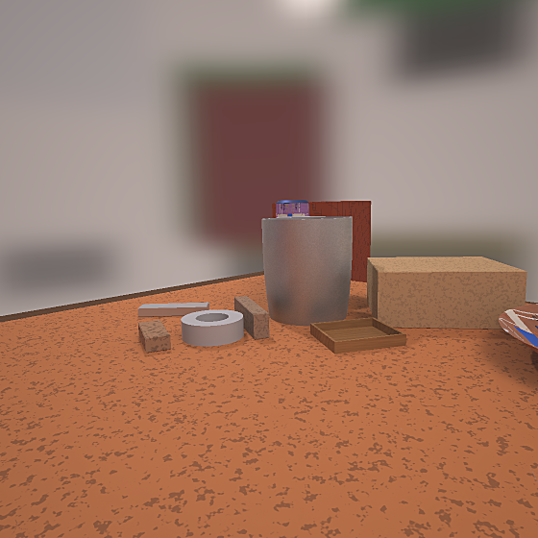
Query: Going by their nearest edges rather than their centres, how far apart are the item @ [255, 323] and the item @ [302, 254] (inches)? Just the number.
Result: 0.8
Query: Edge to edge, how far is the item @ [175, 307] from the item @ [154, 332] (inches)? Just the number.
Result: 2.5
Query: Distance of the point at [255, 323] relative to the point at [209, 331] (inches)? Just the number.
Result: 1.7
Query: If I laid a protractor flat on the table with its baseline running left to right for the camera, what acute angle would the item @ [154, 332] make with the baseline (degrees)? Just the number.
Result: 66
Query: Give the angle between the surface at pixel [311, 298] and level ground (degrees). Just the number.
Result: 85
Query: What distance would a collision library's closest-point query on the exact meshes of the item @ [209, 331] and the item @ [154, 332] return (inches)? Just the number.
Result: 0.6
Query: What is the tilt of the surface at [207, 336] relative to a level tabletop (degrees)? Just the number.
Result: 90
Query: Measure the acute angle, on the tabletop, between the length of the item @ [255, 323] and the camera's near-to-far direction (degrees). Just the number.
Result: 17
